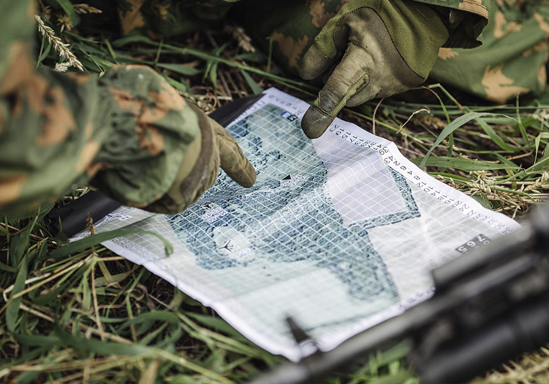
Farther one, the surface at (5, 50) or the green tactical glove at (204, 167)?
the green tactical glove at (204, 167)
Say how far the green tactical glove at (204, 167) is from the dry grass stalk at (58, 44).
28.1 centimeters
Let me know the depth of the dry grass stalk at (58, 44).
86.8 centimeters
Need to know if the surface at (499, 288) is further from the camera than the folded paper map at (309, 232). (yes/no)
no
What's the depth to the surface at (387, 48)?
87.9 centimeters
